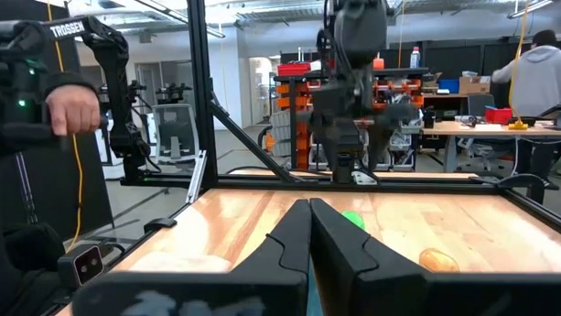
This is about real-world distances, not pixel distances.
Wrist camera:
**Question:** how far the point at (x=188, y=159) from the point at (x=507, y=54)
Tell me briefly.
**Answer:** That's roughly 4.10 metres.

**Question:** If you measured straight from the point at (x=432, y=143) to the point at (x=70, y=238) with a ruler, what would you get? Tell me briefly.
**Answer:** Somewhere around 3.02 metres.

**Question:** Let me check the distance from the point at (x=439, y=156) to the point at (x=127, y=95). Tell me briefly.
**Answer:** Close to 3.25 metres.

